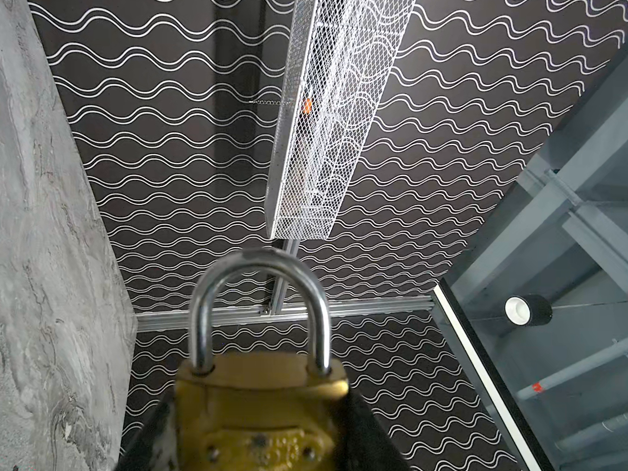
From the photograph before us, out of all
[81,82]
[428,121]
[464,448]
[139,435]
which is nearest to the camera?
[139,435]

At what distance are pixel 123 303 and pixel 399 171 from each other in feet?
2.217

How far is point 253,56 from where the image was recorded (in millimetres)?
462

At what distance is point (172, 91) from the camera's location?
456mm

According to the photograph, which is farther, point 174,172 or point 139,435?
point 174,172

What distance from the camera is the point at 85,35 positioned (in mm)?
369

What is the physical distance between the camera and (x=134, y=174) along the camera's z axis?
0.531 meters

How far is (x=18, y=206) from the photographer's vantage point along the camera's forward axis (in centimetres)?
27.9

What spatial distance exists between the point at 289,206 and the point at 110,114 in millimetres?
316

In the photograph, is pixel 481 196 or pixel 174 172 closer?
pixel 174 172

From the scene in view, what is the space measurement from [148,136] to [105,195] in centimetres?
15.1

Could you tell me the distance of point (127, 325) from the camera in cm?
68.1

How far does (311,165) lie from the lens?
491mm

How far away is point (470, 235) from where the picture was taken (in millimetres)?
964

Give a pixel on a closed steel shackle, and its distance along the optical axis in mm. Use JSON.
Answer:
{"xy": [204, 319], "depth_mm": 83}

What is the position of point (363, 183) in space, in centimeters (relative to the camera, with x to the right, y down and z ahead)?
(10.2, -11.0, 71.4)

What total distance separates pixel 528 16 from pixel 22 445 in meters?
0.879

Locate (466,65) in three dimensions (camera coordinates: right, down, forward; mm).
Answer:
(257, -276, 585)

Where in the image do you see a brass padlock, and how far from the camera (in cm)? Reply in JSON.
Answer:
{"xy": [262, 453], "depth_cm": 8.1}
